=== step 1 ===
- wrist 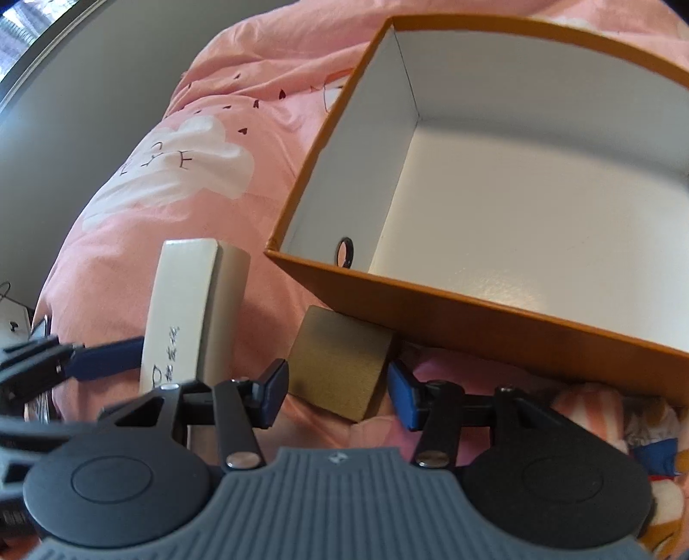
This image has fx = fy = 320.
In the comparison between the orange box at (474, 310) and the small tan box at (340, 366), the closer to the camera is the orange box.
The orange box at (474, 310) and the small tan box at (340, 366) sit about 93 millimetres from each other.
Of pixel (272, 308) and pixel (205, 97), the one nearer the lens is pixel (272, 308).
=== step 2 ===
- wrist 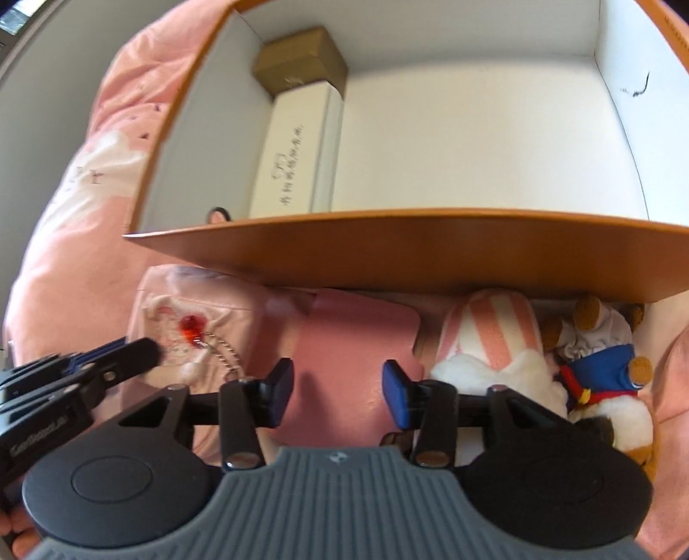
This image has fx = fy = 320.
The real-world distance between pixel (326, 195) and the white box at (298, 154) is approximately 37 millimetres.
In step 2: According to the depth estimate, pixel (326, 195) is 224 millimetres from the camera.
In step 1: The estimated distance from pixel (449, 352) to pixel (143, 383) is 179 millimetres.
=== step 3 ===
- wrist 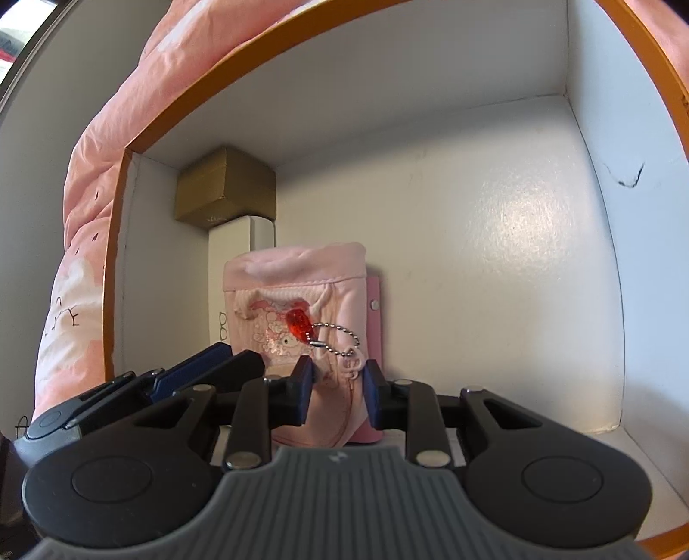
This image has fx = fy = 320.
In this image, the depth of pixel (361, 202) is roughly 209 millimetres.
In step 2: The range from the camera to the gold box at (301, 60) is 202 millimetres.
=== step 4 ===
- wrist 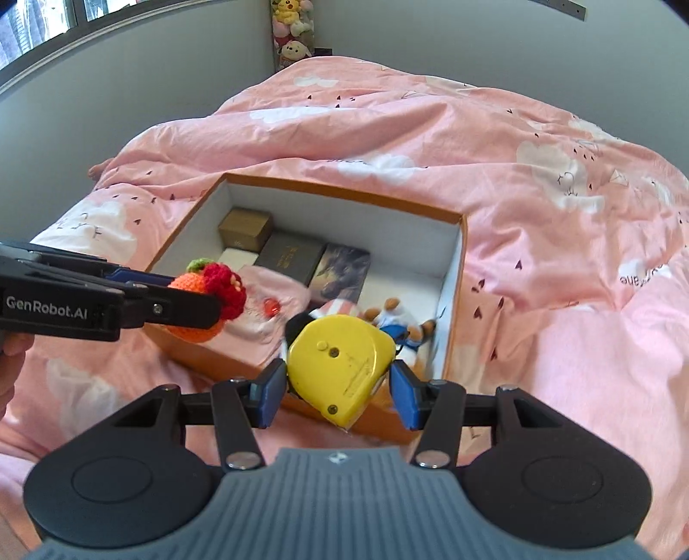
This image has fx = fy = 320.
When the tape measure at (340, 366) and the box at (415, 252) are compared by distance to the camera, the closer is the tape measure.
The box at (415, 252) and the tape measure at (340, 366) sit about 270 millimetres from each other.
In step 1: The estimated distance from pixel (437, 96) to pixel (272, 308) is 235 millimetres.
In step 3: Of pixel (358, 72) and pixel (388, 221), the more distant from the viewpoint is pixel (388, 221).
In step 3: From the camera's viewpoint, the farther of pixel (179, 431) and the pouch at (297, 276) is the pouch at (297, 276).
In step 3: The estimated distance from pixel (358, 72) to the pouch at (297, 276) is 114 millimetres.
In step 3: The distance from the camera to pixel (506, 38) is 106 millimetres.
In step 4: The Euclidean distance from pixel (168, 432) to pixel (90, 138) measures 1541 millimetres.
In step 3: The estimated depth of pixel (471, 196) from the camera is 175 millimetres.
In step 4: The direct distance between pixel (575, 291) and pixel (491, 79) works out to 1697 millimetres.
